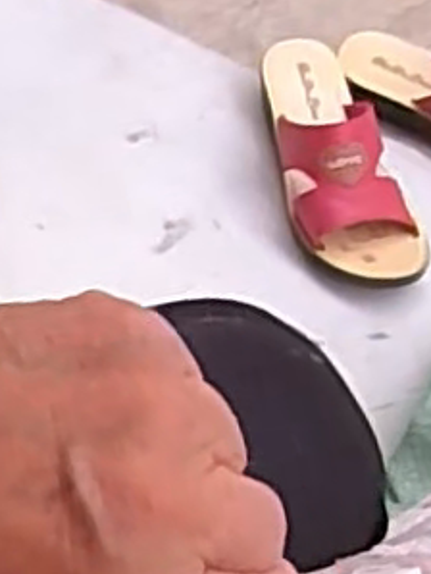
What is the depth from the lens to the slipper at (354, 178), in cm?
91.5
